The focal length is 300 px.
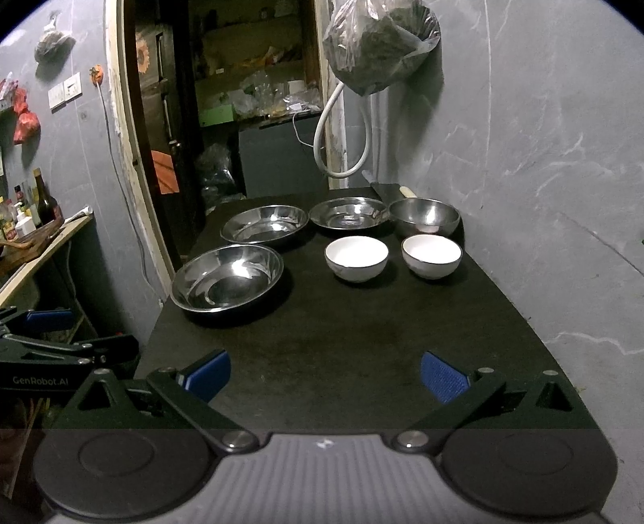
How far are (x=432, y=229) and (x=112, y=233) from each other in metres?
1.130

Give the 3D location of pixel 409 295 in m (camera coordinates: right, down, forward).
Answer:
(0.110, 0.025, 0.385)

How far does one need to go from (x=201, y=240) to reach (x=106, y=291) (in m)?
0.892

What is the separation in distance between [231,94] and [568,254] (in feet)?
7.301

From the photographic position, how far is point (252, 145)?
1.251 m

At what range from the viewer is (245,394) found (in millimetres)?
273

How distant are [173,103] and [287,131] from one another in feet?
2.638

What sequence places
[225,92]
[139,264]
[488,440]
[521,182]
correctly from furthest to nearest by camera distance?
1. [225,92]
2. [139,264]
3. [521,182]
4. [488,440]

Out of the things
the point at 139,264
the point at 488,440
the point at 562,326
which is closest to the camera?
the point at 488,440

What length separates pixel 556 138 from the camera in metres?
0.226

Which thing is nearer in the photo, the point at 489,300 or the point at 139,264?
the point at 489,300

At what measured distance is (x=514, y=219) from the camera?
0.337 m

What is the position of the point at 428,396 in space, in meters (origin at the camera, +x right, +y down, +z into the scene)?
(0.098, 0.113, 0.257)

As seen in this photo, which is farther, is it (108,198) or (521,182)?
(108,198)

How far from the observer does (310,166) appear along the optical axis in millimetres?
1341

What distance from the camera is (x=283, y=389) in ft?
0.910

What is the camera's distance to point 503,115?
0.304 m

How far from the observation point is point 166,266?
3.625ft

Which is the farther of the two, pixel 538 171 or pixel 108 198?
pixel 108 198

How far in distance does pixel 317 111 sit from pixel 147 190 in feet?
2.779

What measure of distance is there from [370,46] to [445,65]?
0.139 meters

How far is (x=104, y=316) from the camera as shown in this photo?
3.724 ft

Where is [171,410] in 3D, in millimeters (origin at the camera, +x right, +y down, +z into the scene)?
(-41, 35, 66)
